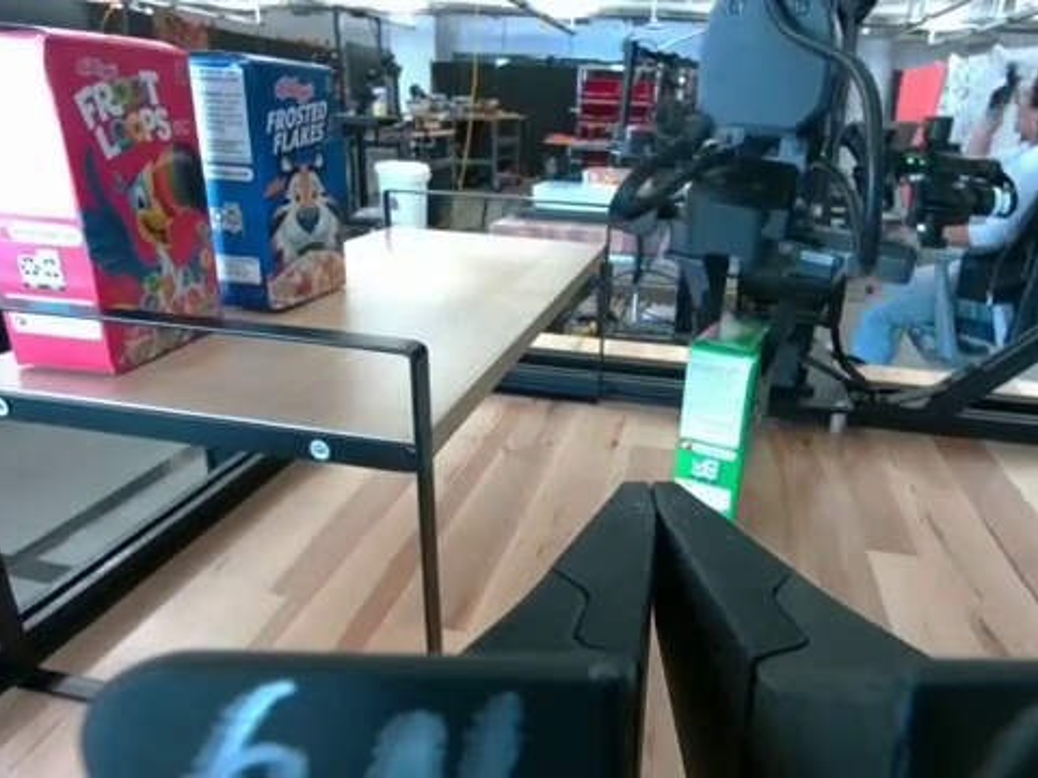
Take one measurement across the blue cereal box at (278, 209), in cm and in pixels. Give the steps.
Real size ~ 11.8 cm
Opposite edges: (258, 58), (291, 306)
Apparent size = sqrt((291 - 258)**2 + (306 - 58)**2) = 250 px
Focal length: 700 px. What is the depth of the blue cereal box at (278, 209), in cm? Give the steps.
Depth = focal length * real size / apparent size = 700 * 11.8 / 250 = 33.0 cm
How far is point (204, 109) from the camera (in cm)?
32.1
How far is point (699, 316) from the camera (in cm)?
45.7
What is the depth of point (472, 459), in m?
0.544
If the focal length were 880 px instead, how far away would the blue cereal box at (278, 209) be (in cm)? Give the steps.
Depth = focal length * real size / apparent size = 880 * 11.8 / 250 = 41.5 cm
